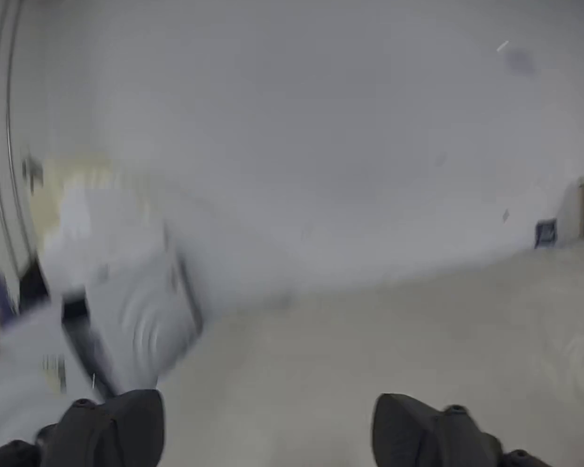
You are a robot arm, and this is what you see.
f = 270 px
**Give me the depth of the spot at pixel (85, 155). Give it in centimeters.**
About 124.6 centimeters from the camera.

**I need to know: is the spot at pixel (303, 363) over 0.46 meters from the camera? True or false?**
True

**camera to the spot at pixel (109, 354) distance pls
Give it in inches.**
It's 23.2 inches away.

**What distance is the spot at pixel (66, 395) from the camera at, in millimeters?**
Close to 394 millimeters.

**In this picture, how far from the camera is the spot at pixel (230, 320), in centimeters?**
That's 103.4 centimeters.

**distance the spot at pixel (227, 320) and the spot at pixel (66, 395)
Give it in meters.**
They're about 0.703 meters apart.

